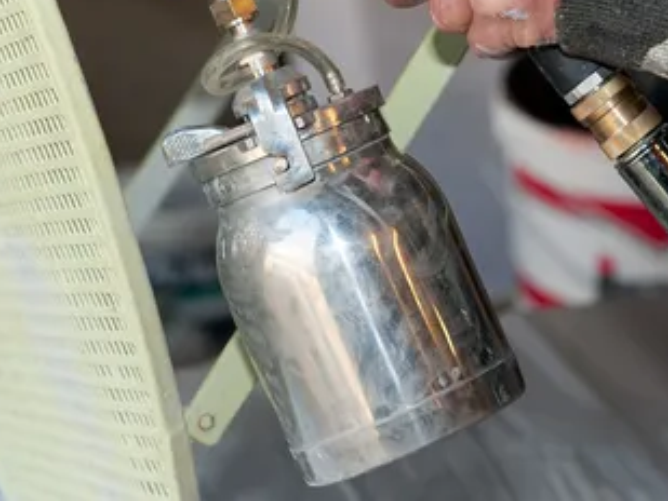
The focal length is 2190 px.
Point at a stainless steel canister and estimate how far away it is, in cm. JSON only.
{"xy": [355, 292], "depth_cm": 92.6}
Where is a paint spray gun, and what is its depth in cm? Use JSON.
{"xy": [312, 139], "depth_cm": 93.9}
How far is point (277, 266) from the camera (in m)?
0.93
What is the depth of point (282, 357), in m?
0.94
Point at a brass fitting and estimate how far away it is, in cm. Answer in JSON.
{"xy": [617, 115], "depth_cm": 100.4}
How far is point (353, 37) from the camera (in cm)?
189.4
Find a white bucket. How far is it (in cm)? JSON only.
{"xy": [630, 245], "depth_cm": 167.1}
